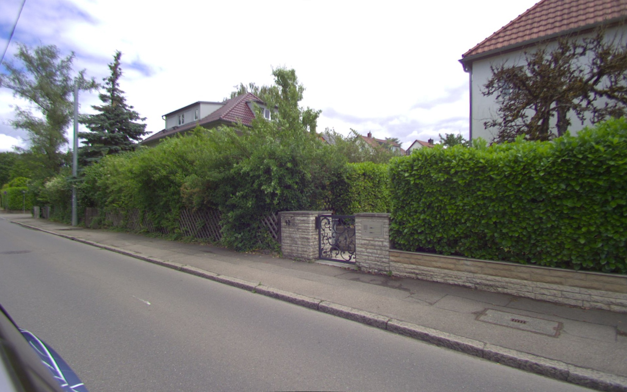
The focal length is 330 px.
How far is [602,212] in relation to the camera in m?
4.00

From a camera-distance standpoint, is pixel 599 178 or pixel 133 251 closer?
pixel 599 178

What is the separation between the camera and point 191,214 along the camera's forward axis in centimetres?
1160

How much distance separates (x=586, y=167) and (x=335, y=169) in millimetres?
5441

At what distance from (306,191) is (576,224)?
19.5 ft

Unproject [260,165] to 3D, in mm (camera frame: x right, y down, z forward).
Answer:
(-1205, -717, 8169)

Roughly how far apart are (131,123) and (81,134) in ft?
11.0

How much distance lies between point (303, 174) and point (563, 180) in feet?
18.8

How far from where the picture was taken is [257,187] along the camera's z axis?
825 cm

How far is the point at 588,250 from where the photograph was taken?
164 inches

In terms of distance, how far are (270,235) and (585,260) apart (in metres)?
6.33

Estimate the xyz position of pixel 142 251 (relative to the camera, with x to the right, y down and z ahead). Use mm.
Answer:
(-5161, 1686, 10101)

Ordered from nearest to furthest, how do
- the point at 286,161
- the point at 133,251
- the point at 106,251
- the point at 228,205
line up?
the point at 286,161, the point at 228,205, the point at 133,251, the point at 106,251

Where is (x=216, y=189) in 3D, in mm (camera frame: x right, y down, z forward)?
(-2944, -158, 10445)

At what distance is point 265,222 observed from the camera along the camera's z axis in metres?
8.67

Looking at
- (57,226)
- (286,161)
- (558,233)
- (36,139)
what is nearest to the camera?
(558,233)

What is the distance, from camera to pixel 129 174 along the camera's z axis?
47.6 feet

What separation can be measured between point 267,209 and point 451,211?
4813mm

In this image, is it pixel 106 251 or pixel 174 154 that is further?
pixel 174 154

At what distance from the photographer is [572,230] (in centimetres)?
424

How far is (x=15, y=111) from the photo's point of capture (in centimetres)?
2963

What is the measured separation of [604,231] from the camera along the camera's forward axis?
4.05 m

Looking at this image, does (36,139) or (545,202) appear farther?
(36,139)
